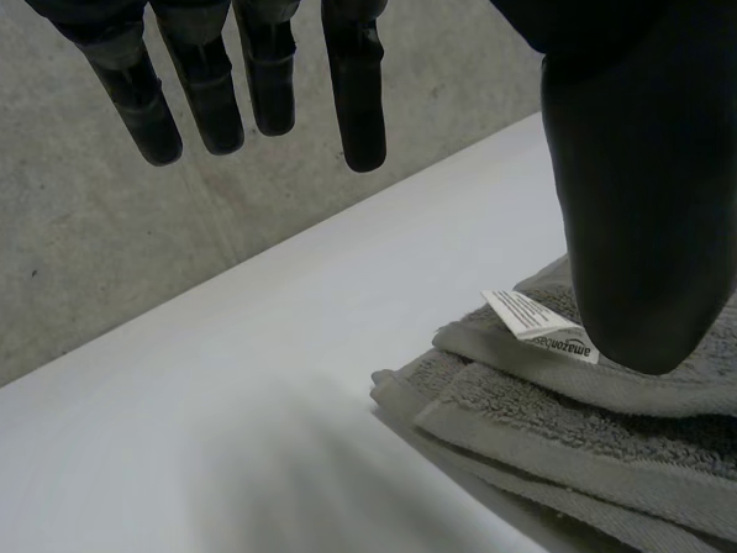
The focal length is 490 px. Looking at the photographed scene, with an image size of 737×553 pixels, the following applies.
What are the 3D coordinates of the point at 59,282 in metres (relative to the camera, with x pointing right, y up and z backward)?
(-0.359, -0.006, -0.553)

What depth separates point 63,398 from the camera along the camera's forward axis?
0.458 m

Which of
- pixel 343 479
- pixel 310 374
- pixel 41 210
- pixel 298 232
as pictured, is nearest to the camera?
pixel 343 479

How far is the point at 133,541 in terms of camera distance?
0.914ft

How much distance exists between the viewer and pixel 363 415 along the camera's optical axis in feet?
1.111

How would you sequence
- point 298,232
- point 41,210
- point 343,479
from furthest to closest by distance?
1. point 298,232
2. point 41,210
3. point 343,479

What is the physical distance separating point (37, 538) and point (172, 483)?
3.40 inches

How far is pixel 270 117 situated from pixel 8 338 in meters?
0.544

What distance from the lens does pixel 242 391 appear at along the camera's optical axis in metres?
0.389

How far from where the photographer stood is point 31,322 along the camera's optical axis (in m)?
0.545

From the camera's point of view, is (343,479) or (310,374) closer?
(343,479)

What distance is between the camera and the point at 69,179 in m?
0.542

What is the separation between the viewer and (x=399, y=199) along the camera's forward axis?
0.704 meters

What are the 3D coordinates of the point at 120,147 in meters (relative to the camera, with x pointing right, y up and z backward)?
(-0.293, 0.153, -0.563)

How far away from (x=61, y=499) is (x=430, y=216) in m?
0.481

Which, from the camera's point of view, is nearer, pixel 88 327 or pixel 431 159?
pixel 88 327

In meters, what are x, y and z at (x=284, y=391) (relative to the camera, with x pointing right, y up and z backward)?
(-0.066, -0.090, -0.379)

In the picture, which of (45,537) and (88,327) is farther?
(88,327)

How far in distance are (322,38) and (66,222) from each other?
411mm

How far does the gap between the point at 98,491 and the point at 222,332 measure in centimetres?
19.0

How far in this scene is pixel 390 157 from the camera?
2.504 feet

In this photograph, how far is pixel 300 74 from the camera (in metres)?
0.664

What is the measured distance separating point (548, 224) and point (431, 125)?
32.2 centimetres
